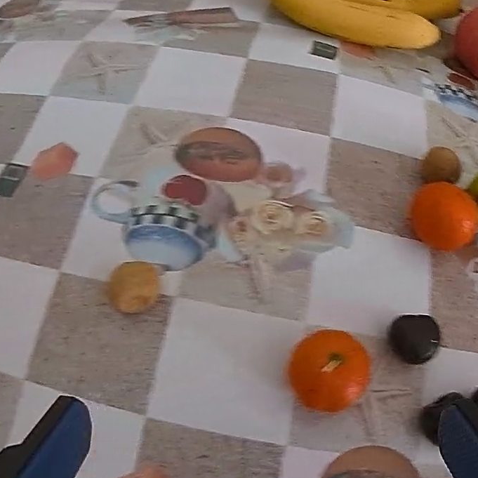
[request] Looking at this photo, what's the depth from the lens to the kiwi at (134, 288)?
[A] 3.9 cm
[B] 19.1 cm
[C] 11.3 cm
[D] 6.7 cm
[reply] B
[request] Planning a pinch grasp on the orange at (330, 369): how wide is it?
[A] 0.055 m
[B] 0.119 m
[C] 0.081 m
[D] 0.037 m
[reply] D
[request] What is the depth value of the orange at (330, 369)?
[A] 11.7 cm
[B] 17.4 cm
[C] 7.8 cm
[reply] B
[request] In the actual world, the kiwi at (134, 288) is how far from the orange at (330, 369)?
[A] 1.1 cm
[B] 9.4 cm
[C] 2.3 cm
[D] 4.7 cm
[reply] B
